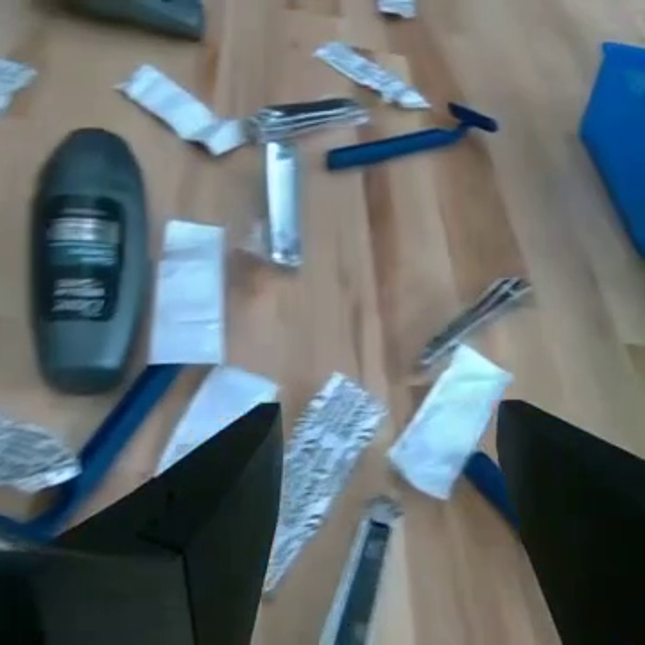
If I'm the end effector, what's the offset to the long silvery packet at (335,52) from my fingertips?
left by 1.7 centimeters / up by 9.0 centimeters / forward by 35.3 centimeters

